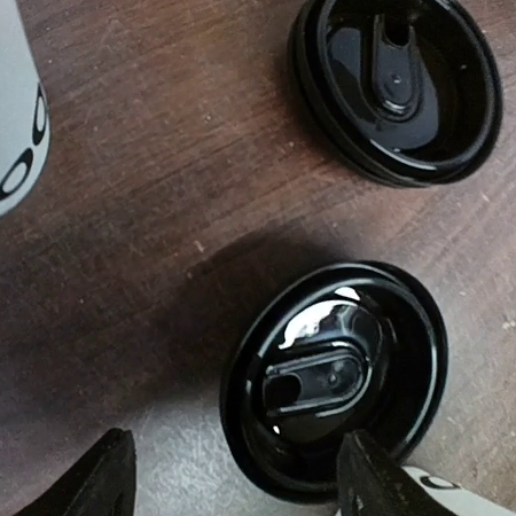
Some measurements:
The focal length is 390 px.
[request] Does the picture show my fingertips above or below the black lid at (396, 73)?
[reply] In the picture, the fingertips are below the black lid at (396, 73).
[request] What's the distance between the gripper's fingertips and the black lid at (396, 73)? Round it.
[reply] 0.14 meters from the fingertips.
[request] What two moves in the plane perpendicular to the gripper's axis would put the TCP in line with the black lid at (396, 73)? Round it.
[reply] The gripper should go 0.06 meters to the right and 0.10 meters up.
